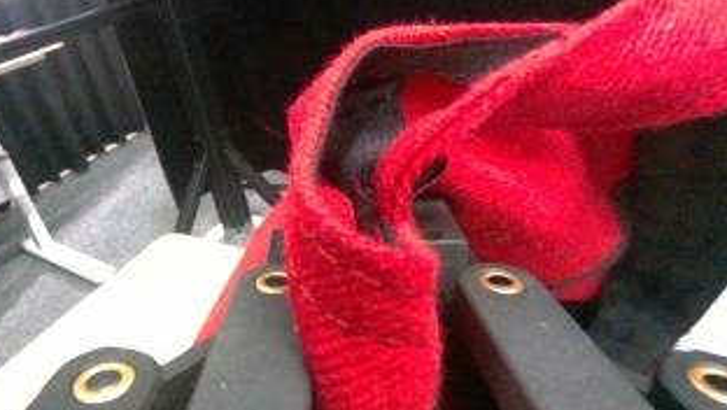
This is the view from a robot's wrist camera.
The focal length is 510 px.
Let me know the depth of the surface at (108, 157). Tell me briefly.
2.36 m, roughly.
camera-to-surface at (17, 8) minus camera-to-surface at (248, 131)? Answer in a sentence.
The surface at (17, 8) is farther by 0.25 m.
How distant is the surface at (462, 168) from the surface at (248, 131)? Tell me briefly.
Roughly 1.59 m in a straight line.
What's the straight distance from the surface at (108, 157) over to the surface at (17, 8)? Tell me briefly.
Around 0.76 m, point to point.
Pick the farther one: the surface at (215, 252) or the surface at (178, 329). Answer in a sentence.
The surface at (215, 252) sits farther back.
